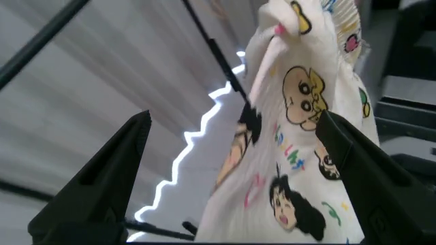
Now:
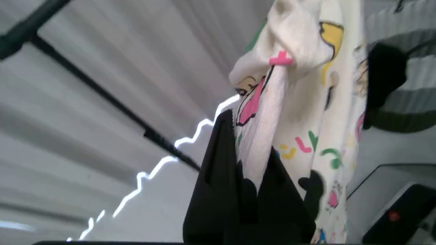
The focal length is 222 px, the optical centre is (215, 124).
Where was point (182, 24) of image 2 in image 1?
[105, 91]
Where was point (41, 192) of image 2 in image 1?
out of view
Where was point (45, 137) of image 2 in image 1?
out of view
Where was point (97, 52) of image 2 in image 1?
[13, 142]
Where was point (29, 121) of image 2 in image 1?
out of view
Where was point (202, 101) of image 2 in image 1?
[145, 157]
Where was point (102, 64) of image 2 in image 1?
[22, 152]
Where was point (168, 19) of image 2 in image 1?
[90, 90]
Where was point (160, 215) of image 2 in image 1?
out of view
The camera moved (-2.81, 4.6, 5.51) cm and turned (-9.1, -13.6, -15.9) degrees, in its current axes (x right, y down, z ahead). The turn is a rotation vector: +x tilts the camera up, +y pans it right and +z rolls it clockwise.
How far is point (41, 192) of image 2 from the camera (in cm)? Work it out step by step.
In image 1: out of view, so can't triangulate
Depth ≈ 118.5 cm
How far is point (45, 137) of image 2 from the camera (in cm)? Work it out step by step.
In image 1: out of view, so can't triangulate
Depth ≈ 104.8 cm
